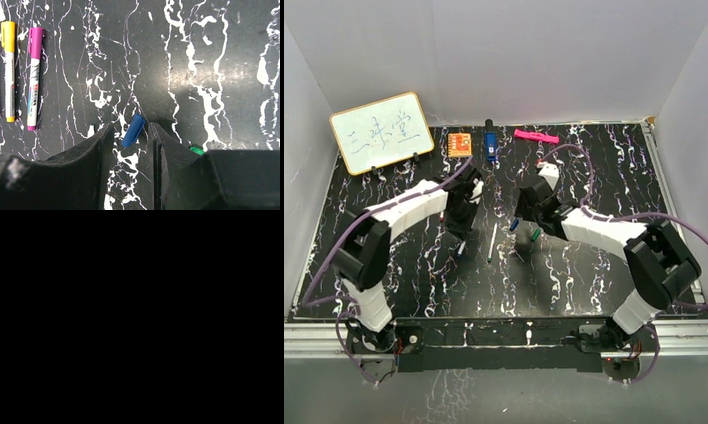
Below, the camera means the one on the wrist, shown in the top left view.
Q: How long is the blue cap at (x=133, y=130)? Use mm. Return JSON.
A: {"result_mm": 42}
Q: How broad is the blue cap at (x=133, y=130)? Use mm. Return JSON.
A: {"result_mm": 15}
Q: What's the depth to the blue cap at (x=133, y=130)? Use mm. Return JSON.
A: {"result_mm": 200}
